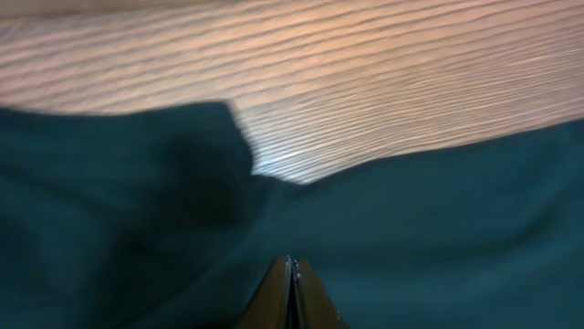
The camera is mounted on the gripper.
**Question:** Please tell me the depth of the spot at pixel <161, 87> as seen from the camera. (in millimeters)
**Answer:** 175 millimeters

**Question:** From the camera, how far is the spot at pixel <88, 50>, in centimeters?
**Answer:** 16.9 centimeters

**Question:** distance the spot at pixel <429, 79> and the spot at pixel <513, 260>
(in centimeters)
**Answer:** 14.7 centimeters

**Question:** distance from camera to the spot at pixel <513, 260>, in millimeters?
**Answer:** 214 millimeters

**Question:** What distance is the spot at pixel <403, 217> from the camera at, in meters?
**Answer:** 0.198 meters

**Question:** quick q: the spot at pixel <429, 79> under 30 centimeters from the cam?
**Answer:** yes

